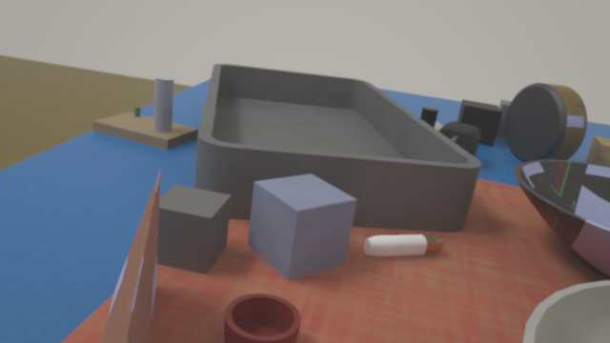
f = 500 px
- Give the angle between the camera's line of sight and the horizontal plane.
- 19°
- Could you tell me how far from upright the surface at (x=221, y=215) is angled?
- 1°
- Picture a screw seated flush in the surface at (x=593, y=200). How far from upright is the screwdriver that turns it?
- 41°
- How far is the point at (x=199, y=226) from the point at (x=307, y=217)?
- 5.2 centimetres
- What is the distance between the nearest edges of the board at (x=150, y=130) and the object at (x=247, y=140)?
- 0.6 centimetres
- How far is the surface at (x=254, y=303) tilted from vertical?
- 2°
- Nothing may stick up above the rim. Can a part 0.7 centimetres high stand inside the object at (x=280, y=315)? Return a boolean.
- true
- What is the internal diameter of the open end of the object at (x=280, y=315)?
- 2.5 centimetres
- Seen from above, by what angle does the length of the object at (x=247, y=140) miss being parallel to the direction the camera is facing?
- 11°
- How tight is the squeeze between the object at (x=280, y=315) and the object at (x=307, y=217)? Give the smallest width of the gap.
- 3.8 centimetres
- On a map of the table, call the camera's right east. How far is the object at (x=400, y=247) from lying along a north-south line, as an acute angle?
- 70°
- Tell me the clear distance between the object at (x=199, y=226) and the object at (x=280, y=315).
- 4.3 centimetres
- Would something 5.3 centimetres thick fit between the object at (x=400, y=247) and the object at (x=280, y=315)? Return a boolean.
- true
